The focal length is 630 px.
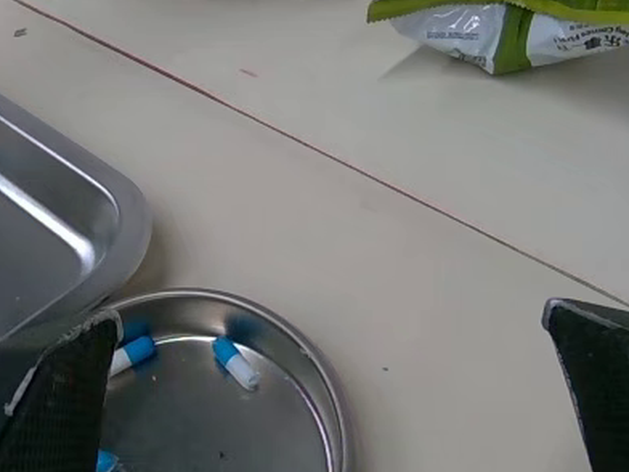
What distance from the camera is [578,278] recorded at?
0.25 metres

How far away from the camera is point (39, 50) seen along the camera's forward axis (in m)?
0.37

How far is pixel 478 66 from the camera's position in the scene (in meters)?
0.36

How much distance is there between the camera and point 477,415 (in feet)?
0.65

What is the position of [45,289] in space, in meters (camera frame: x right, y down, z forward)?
(-0.105, 0.021, 0.236)

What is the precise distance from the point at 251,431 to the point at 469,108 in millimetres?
211

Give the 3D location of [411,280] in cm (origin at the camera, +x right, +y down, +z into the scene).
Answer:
(3.7, 1.7, 24.4)

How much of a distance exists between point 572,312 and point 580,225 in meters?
0.19

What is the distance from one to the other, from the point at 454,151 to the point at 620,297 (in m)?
0.10

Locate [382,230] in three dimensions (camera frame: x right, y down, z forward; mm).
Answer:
(28, -2, 265)

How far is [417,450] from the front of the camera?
18.8cm

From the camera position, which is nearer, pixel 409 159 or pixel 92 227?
pixel 92 227

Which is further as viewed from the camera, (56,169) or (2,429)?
(56,169)

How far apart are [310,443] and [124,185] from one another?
0.416ft

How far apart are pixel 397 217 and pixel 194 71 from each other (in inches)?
6.13

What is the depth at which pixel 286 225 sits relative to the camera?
0.26 meters

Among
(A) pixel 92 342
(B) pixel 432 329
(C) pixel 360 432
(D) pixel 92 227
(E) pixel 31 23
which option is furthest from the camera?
(E) pixel 31 23

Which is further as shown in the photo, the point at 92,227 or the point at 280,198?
the point at 280,198

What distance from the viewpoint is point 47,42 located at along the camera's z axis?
0.37 metres

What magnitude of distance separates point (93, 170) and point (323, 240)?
0.322 feet

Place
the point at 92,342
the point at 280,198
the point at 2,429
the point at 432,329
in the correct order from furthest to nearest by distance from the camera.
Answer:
the point at 280,198
the point at 432,329
the point at 92,342
the point at 2,429

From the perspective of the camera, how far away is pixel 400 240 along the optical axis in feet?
0.86

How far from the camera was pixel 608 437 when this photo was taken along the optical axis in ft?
0.28
